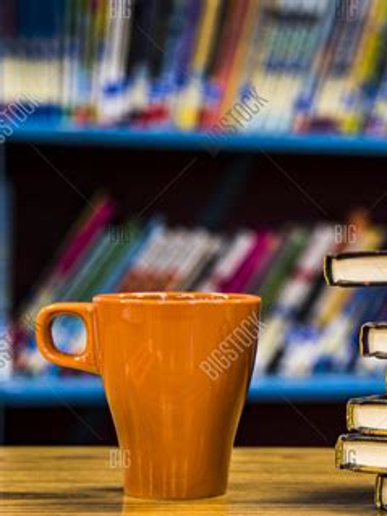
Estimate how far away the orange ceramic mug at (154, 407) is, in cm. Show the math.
Endpoints: (35, 336), (259, 336)
Actual size ≈ 11.3 cm
Size in the image = 259 − 35 = 224 px
Focal length ≈ 3120 px
Depth = focal length × actual size ÷ size in the image = 3120 × 11.3 ÷ 224 = 157.4 cm
